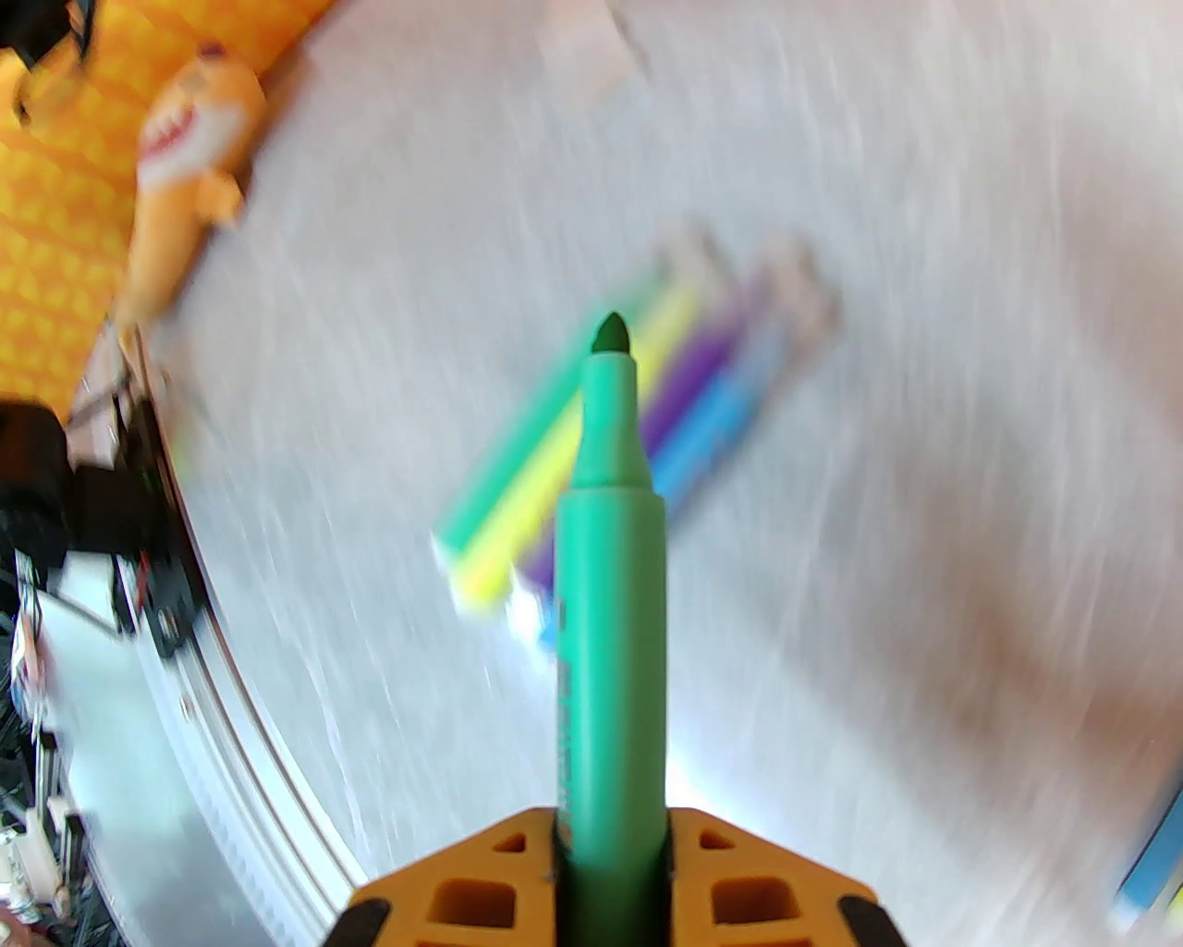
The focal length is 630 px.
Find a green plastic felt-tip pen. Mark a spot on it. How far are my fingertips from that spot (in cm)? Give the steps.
Where the fingertips would meet: pixel (611, 815), depth ≈ 9.0 cm
Green plastic felt-tip pen: pixel (610, 521), depth ≈ 7.4 cm
Forward = object depth - fingertip depth = 7.4 - 9.0 = -1.6 cm
Right of the fingertips ≈ -0.1 cm
Down from the fingertips ≈ -4.7 cm
Total distance = √(forward² + right² + down²) = √((-1.6)² + (-0.1)² + (-4.7)²) = 5.0 cm
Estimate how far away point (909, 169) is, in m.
0.160
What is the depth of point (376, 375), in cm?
24.2
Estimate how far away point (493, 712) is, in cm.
20.0
